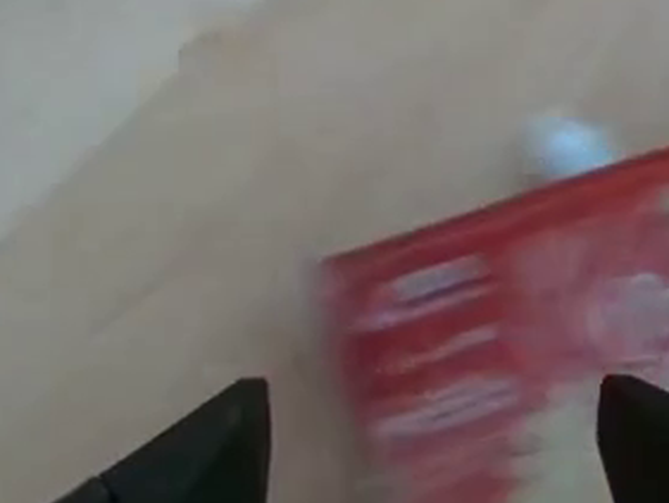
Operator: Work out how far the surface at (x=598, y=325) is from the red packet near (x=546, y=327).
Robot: 1.3 centimetres
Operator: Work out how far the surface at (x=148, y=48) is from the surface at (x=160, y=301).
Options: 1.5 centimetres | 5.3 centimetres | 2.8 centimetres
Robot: 5.3 centimetres
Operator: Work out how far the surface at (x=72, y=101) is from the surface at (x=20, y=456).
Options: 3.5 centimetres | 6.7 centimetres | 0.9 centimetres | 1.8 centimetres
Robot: 6.7 centimetres
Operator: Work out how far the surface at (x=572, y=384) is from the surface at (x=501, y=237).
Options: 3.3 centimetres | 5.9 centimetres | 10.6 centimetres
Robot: 3.3 centimetres
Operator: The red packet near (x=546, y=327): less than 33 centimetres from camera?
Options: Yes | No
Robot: Yes
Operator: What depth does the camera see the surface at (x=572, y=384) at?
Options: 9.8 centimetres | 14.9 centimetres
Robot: 14.9 centimetres
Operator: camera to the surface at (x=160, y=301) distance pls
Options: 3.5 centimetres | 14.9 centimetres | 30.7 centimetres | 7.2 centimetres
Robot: 14.9 centimetres
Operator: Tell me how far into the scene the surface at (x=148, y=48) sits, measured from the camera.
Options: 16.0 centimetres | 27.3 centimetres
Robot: 16.0 centimetres
